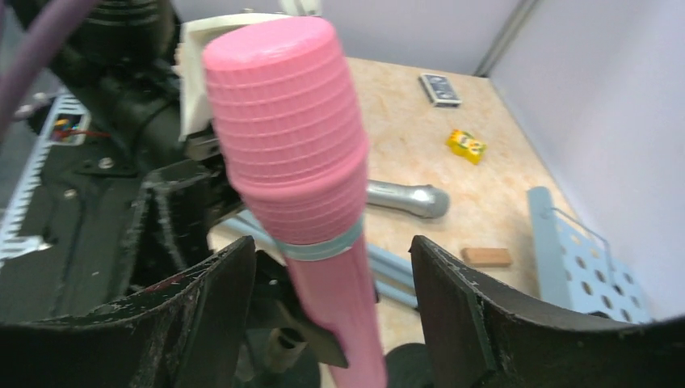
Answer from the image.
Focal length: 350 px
The silver microphone at pixel (422, 201) is the destination. Which way should the pink microphone at pixel (293, 141) be pushed: left or right? Right
The pink microphone at pixel (293, 141) is fixed in place. Closer to the camera or farther from it: which way does the silver microphone at pixel (422, 201) have to go to reach it? Closer
On screen, relative to the silver microphone at pixel (422, 201), is the pink microphone at pixel (293, 141) up or down? Up
